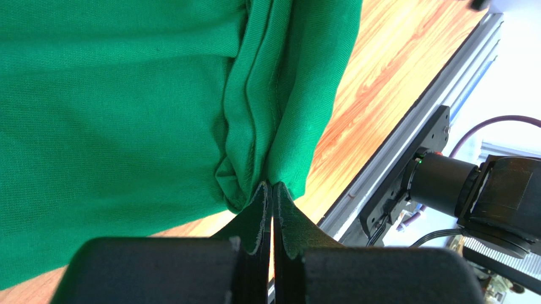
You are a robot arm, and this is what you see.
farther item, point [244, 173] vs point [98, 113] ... Point [244, 173].
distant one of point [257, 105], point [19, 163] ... Point [257, 105].
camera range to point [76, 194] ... 10.6 cm.
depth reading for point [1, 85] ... 8.4 cm.
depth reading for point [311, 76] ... 13.7 cm.
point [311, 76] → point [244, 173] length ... 6.0 cm.
